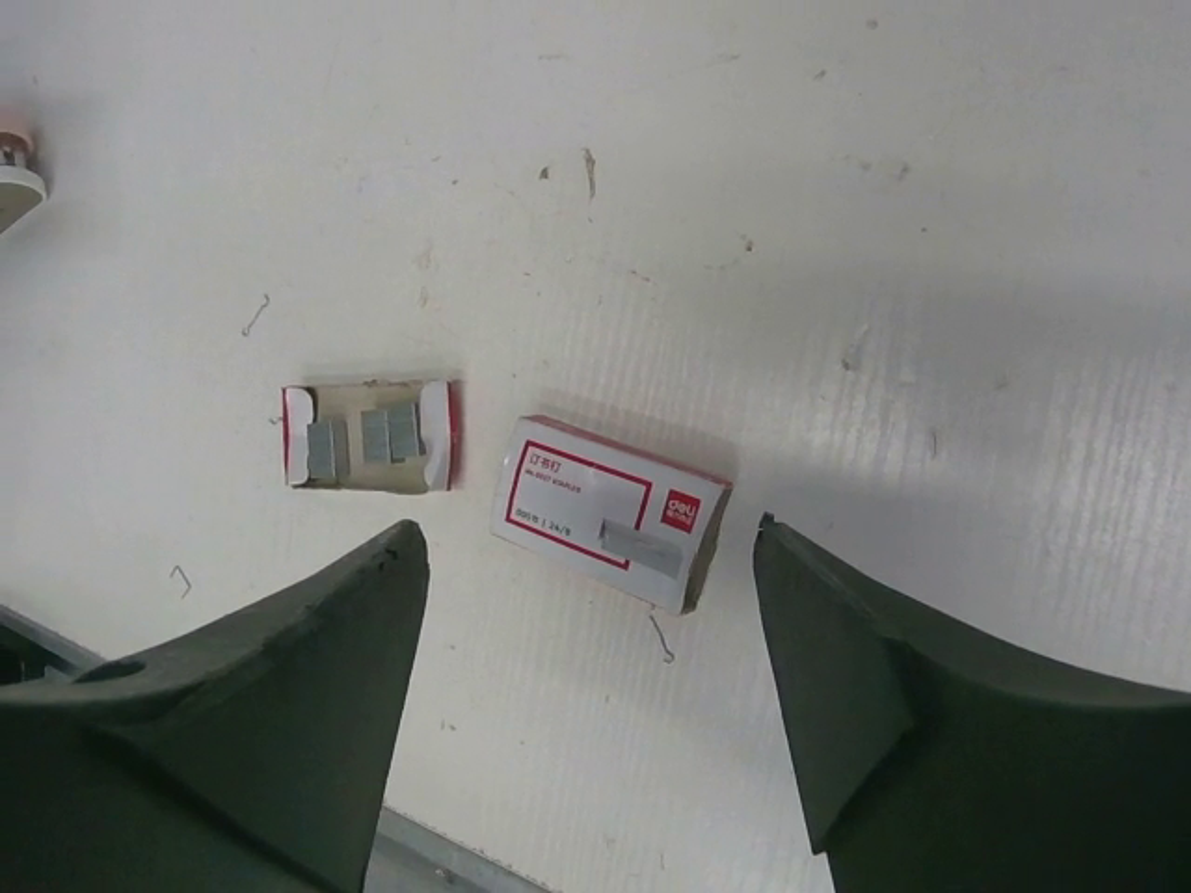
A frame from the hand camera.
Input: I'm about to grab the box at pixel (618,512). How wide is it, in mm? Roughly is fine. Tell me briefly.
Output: That'd be about 39mm.
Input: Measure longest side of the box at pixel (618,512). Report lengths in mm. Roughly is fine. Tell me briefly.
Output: I'd put the box at pixel (618,512) at 68mm.
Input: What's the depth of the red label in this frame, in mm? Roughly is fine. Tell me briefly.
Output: Its depth is about 200mm.
